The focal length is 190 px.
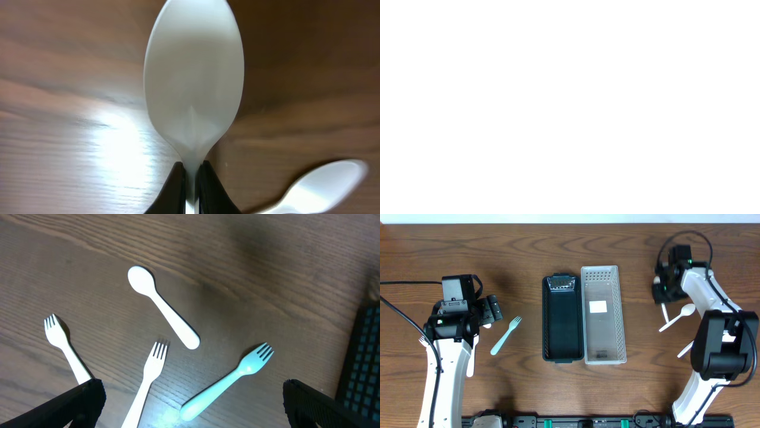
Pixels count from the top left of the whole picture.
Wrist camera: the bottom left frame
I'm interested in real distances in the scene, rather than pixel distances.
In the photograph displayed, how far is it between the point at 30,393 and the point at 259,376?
1.132ft

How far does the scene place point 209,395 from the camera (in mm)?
269

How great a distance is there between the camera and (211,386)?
274 mm

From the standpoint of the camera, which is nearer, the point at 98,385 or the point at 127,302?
the point at 98,385

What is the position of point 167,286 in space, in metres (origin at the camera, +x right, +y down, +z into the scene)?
(-0.037, -0.053, 0.298)

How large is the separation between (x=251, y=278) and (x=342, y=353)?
0.548 ft

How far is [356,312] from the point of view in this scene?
272 mm

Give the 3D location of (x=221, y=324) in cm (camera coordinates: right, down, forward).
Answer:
(4.4, 0.4, 28.4)

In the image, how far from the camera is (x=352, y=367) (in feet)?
0.82

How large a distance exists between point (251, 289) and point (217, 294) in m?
0.05

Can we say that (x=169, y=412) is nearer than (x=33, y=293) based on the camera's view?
Yes

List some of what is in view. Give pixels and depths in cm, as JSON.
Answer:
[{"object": "blue fork", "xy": [228, 383], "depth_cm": 26.9}, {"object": "loose spoon", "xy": [176, 322], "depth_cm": 28.6}]

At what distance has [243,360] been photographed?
26.7cm

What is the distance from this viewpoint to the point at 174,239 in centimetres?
30.7

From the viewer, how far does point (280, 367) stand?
271 millimetres

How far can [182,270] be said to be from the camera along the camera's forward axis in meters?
0.30

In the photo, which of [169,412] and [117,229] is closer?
[169,412]

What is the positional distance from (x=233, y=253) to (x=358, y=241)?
0.611 feet
